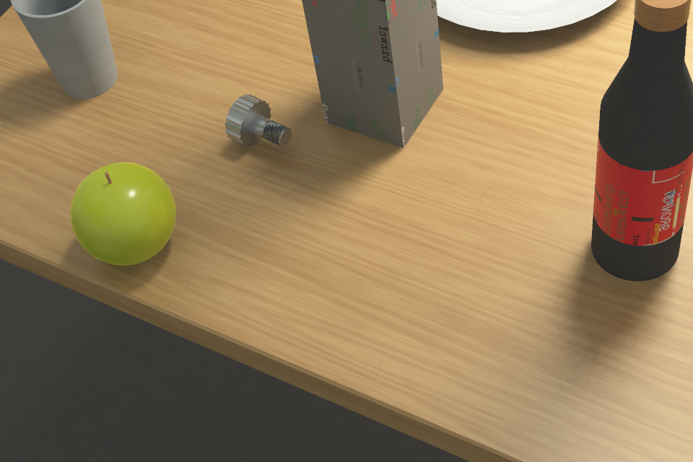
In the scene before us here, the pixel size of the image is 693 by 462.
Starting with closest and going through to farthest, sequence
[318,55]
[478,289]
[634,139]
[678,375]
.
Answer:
1. [634,139]
2. [678,375]
3. [478,289]
4. [318,55]

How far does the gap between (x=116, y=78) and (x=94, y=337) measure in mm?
1052

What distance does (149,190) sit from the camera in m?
0.83

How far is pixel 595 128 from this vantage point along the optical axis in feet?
2.94

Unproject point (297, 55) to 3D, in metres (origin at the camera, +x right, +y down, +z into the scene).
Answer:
(-0.041, -0.147, 0.988)

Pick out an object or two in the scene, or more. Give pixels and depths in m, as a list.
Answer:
- bottle (645,149): 0.703 m

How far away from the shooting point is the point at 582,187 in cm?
86.3

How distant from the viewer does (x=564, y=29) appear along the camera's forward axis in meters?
0.97

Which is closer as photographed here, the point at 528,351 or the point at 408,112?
the point at 528,351

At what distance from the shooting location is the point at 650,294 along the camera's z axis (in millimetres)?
799

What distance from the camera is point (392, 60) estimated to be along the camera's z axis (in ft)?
2.75

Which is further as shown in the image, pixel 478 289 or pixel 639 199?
pixel 478 289

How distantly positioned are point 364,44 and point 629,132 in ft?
0.72

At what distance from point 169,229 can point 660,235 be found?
1.116ft

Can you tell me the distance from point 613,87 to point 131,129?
0.42 m

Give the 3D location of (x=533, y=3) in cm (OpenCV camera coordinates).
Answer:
(15.7, -19.0, 98.7)

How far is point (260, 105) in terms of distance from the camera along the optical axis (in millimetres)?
913

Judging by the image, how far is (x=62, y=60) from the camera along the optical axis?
0.95 metres
